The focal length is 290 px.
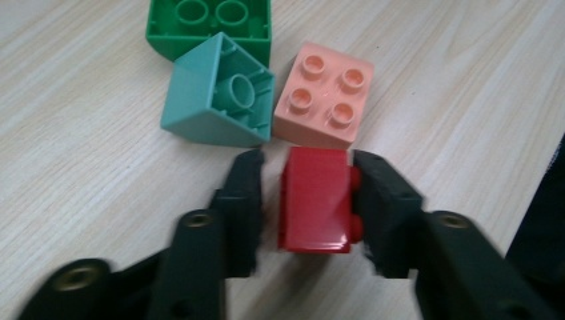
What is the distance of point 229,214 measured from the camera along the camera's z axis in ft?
0.238

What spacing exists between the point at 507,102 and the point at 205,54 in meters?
0.144

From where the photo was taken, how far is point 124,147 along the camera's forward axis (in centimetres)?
11.9

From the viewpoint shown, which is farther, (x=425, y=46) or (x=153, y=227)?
(x=425, y=46)

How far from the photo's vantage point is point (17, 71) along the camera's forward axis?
4.99 inches

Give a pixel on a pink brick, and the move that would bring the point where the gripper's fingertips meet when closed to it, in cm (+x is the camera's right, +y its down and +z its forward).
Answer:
[327,98], offset (0.8, -3.1, -0.3)

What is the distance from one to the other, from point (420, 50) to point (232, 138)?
10.8 centimetres

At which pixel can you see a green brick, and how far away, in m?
(207, 27), 0.119 m

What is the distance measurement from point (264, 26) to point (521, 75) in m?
0.135

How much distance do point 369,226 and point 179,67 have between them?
0.092 metres

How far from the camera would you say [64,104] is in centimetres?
12.4

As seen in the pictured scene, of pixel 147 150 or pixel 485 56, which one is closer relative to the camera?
pixel 147 150

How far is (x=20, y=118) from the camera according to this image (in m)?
0.120

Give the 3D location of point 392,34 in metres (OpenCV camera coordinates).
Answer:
(0.057, -0.066, 0.150)

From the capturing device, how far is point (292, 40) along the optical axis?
0.143m

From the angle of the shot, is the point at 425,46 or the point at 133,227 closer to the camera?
the point at 133,227

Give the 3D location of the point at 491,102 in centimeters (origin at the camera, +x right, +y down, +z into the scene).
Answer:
(10.3, -2.9, 14.1)

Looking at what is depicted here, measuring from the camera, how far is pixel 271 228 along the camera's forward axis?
0.114 m

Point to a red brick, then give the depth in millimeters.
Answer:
(313, 200), 85 millimeters

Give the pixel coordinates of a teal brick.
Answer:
(201, 100)

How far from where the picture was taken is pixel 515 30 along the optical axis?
15.8cm
